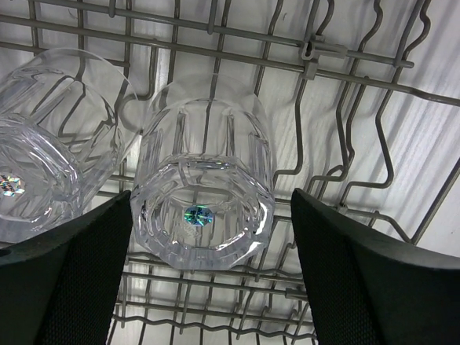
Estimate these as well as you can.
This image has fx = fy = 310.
[request] Estimate how far the rack at pixel (x=251, y=281) sits to the left or right of the gripper tips. (in centimeters)
[reply] 3.7 to the right
[request] Along the gripper's forward direction, how far do the fingertips have left to the rack at pixel (x=251, y=281) (centimeters)? Number only.
[reply] 1.2
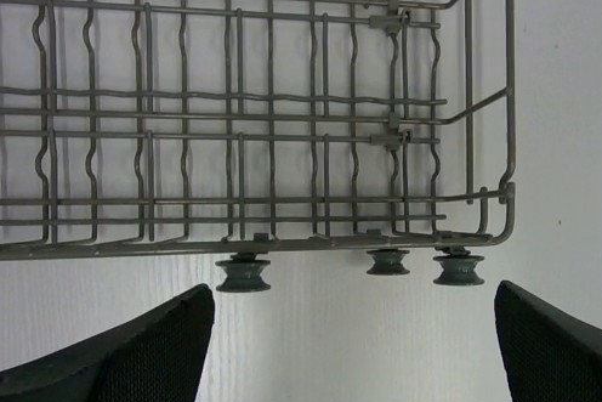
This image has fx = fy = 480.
[request] Estimate how far the rack at pixel (x=101, y=153) sits to the left or right of the gripper tips. (in centimeters)
[reply] 16.4 to the left
[request] Along the gripper's forward direction, how far do the fingertips have left to the rack at pixel (x=101, y=153) (centimeters)? Number only.
[reply] 15.6
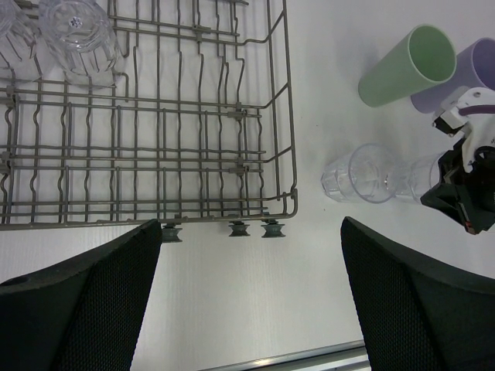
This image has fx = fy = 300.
[request] Estimate how far the rack at pixel (x=186, y=142) sits to the left or right of the gripper tips. (in centimeters)
[reply] 8.9 to the left
[request] Along the gripper's forward direction, how far do the fingertips have left to the rack at pixel (x=186, y=142) (centimeters)? Number only.
[reply] 23.9
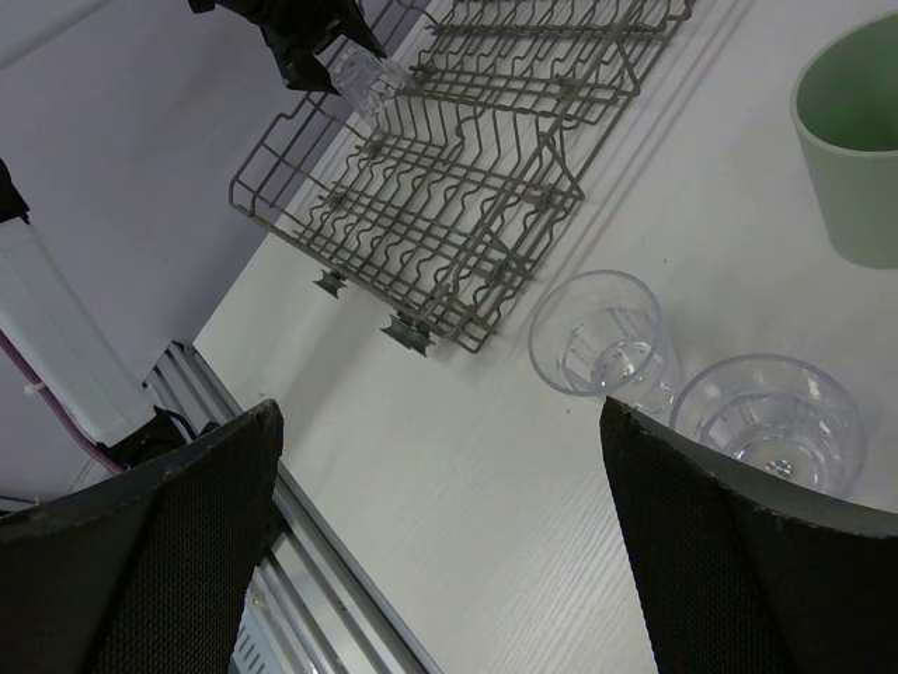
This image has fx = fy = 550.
[request] Estimate how far the green cup at pixel (x=846, y=90) sits to the left or right of the gripper tips. (in centimeters)
[reply] 21.9 to the right
[request] Along the gripper's forward direction, how far do the fingertips have left to the green cup at pixel (x=846, y=90) (centimeters)? Number only.
[reply] 20.9
